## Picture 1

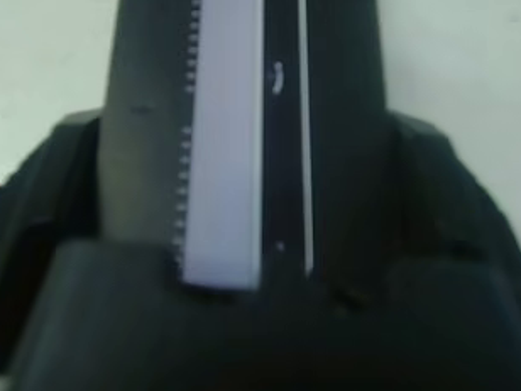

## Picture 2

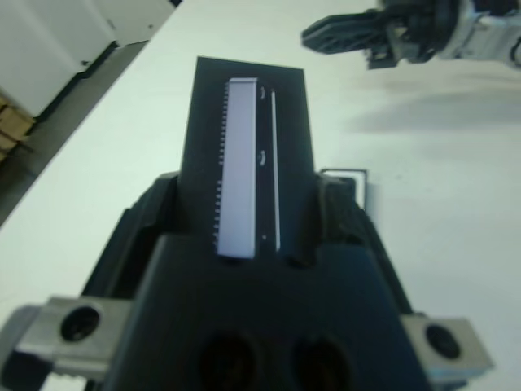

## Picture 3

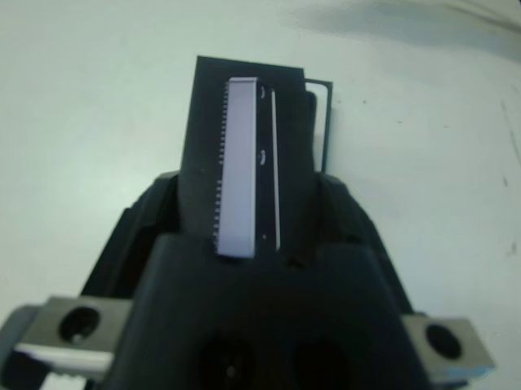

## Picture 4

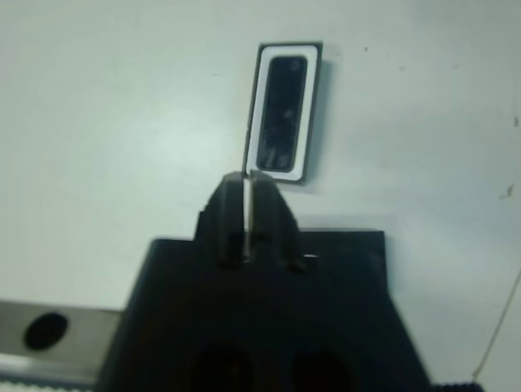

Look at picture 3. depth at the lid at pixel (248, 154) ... 0.098 m
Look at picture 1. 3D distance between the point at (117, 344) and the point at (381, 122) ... 0.070 m
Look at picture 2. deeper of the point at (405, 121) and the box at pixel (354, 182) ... the point at (405, 121)
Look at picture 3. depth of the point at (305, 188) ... 0.096 m
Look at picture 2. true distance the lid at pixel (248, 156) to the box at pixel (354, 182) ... 0.187 m
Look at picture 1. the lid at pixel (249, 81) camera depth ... 0.099 m
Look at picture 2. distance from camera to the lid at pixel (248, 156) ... 0.099 m
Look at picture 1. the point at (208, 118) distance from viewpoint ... 0.095 m
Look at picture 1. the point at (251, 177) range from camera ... 0.092 m
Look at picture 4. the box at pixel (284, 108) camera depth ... 0.189 m
